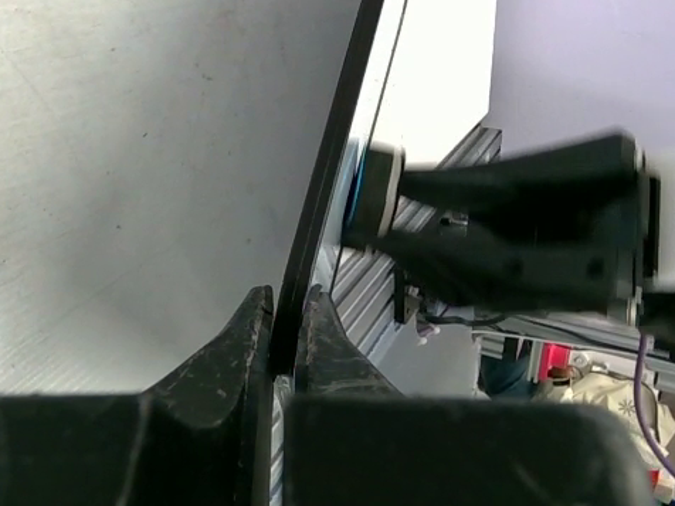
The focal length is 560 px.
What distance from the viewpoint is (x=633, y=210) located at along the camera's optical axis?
0.241m

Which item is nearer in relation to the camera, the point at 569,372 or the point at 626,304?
the point at 626,304

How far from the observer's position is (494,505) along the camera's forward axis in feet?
0.101

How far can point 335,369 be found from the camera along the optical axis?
0.091 m

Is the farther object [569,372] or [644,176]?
[569,372]

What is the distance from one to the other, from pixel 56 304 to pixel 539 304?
20.8 cm

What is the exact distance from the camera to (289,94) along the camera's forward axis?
0.295m

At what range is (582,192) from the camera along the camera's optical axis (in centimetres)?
25.7

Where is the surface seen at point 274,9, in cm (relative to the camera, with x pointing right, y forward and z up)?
(-3.1, 26.8, 12.0)

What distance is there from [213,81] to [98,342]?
0.388 ft

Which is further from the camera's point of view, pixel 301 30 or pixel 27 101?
pixel 301 30

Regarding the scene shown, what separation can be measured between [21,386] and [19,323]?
0.073 feet

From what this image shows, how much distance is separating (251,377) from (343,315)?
0.335m

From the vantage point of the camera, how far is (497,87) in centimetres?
77.1

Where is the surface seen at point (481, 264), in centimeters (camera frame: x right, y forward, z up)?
(6.5, 25.7, -0.5)

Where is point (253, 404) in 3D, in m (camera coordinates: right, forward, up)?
(-0.013, 0.082, -0.022)

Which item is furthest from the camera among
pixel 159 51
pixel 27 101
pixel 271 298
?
pixel 159 51

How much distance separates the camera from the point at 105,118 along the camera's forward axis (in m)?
0.191

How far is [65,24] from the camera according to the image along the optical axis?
0.169 m

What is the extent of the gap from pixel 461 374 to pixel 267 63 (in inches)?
29.14

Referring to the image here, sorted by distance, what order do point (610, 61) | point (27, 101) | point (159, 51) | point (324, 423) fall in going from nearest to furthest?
1. point (324, 423)
2. point (27, 101)
3. point (159, 51)
4. point (610, 61)

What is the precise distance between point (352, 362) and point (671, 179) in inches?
8.25

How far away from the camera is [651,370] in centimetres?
81.1
